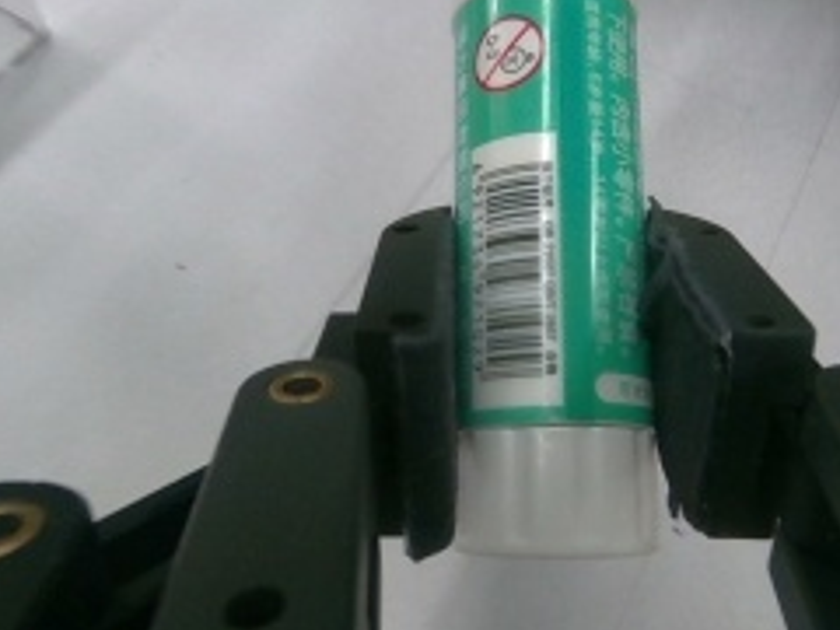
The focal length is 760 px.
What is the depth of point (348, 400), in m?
0.076
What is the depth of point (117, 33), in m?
0.215
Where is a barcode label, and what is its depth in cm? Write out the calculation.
Location: (516, 197)
Edge pixels: (516, 138), (516, 404)
Apparent span = 404 - 138 = 266 px
Actual span: about 3.6 cm
Depth = focal length * actual span / apparent span = 760 * 3.6 / 266 = 10.3 cm
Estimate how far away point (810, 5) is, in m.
0.259
